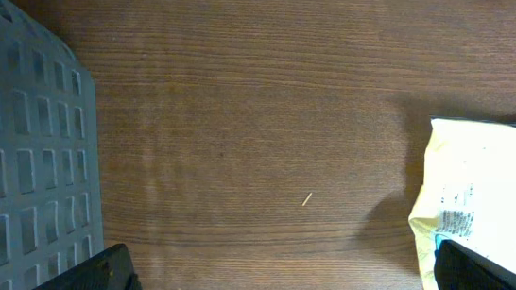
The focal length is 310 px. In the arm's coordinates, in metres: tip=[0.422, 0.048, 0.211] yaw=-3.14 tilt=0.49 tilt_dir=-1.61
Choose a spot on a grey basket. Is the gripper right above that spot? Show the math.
Grey basket: pixel (43, 222)
Spot straight below the gripper: (279, 190)
Error right in the picture ≈ -0.158 m
Error up in the picture ≈ -0.012 m
Picture right, in the arm's axes = (cos(yaw), sin(yaw)) = (cos(-3.14), sin(-3.14)) = (-1.000, -0.002)
Picture up, in the arm's axes = (-sin(yaw), cos(yaw)) = (0.002, -1.000)
Move = error right · picture right + error up · picture up = -0.158 · (-1.000, -0.002) + (-0.012) · (0.002, -1.000) = (0.158, 0.012) m
Target = tip + move = (0.422, 0.048) + (0.158, 0.012) = (0.580, 0.060) m
Distance to move = √(0.158² + 0.012²) = 0.158 m
Lined up (within 0.02 m)? 0.158 ≥ 0.02, so no
